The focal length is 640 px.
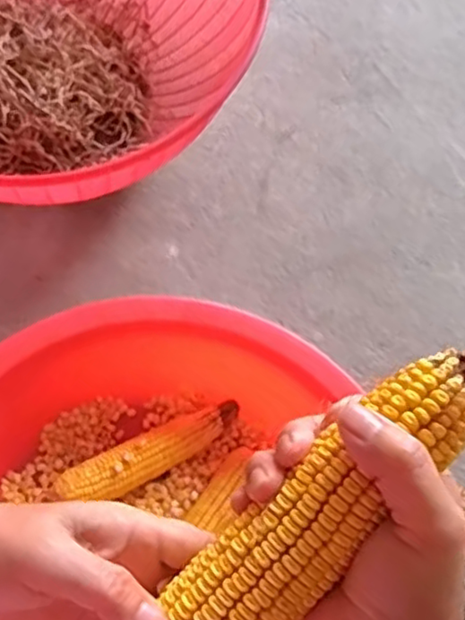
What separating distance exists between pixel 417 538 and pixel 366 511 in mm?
23

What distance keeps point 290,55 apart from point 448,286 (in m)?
0.457

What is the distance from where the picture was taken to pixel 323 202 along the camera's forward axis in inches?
37.41

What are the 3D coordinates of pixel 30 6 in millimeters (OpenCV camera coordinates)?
(-312, -461, 969)

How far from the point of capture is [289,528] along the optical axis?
255 mm

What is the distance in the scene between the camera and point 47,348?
2.158ft

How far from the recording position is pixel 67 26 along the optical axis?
928 millimetres

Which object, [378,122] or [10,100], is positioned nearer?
[10,100]

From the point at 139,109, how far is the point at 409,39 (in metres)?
0.482

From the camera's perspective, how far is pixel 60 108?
0.888 m

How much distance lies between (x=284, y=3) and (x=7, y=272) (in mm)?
669

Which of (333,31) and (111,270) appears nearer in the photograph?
(111,270)

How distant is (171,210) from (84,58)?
0.254 metres

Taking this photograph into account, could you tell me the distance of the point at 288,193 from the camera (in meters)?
0.950

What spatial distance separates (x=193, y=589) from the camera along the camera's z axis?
0.258 meters

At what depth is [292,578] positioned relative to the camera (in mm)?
251

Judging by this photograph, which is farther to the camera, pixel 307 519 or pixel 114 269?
pixel 114 269

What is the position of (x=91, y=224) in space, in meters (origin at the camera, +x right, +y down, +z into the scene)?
(-0.202, -0.120, 0.895)

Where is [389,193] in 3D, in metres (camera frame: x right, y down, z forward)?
(0.222, -0.166, 0.974)

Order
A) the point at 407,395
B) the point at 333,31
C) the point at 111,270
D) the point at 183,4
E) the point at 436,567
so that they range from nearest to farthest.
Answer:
1. the point at 436,567
2. the point at 407,395
3. the point at 111,270
4. the point at 183,4
5. the point at 333,31

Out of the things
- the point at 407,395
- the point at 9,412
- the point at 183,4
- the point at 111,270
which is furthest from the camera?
the point at 183,4

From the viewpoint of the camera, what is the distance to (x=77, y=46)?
92.4cm

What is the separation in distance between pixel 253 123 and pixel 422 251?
32.1 centimetres
